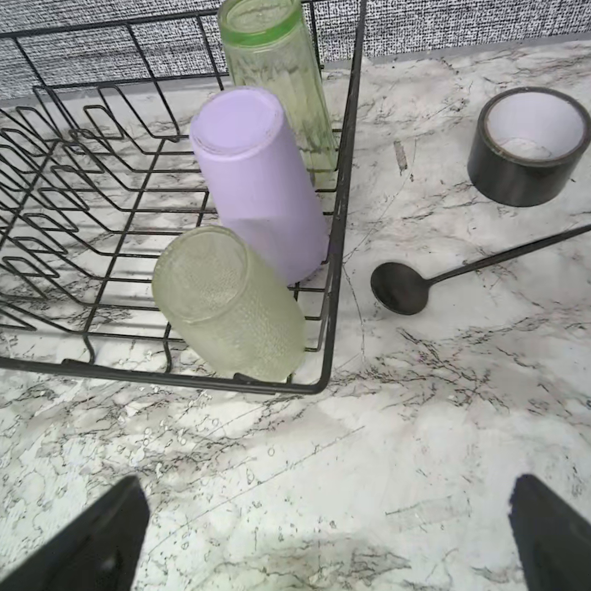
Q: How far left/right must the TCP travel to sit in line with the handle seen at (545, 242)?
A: For the handle seen at (545, 242): 18.9cm to the right.
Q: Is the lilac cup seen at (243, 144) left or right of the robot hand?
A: That's left.
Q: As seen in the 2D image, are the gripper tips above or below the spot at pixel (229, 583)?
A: In the 2D image, the gripper tips are above the spot at pixel (229, 583).
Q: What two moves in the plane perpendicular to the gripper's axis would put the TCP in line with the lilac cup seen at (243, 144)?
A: The sideways and vertical offset from the gripper's axis to the lilac cup seen at (243, 144) is 5.1cm to the left and 6.3cm up.
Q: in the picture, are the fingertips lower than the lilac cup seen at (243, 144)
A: Yes.
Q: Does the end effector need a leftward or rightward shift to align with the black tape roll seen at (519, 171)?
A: Easy: right.
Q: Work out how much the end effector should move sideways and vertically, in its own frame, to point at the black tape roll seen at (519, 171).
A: In the gripper's frame, pointing the fingers straight at the black tape roll seen at (519, 171) calls for a shift of 16.1cm to the right and 3.3cm up.
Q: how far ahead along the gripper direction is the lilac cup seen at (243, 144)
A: About 16.8cm along the axis.
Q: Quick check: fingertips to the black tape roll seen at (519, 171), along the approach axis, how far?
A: 26.3cm.
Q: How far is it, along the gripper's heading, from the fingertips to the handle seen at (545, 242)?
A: It's 24.9cm.
